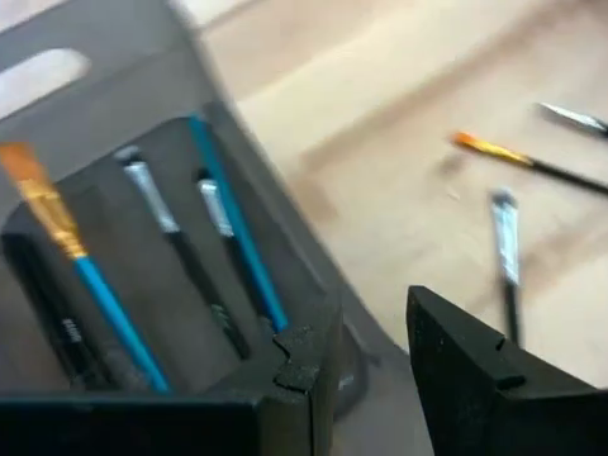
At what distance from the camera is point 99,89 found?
8.89 inches

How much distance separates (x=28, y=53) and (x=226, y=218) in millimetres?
141

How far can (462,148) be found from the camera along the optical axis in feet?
0.722

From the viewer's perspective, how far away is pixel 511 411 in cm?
5.2

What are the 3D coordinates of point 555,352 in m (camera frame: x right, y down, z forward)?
(0.128, 0.063, 0.197)

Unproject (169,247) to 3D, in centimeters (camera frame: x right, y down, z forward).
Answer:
(-6.7, 1.0, 21.0)

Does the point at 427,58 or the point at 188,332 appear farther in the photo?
the point at 427,58

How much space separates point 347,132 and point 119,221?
0.126m

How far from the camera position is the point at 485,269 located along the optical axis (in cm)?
20.4

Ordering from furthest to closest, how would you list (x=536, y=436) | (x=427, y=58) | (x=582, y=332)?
(x=427, y=58) > (x=582, y=332) > (x=536, y=436)

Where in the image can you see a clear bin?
(119, 151)

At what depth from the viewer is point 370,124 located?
22.3cm

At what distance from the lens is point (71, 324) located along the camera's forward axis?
0.669 feet

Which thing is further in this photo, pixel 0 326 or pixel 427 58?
pixel 427 58

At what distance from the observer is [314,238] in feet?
0.693

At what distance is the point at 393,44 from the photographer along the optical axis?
23.2cm

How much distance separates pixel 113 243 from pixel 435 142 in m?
0.176

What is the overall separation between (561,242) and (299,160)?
146 millimetres
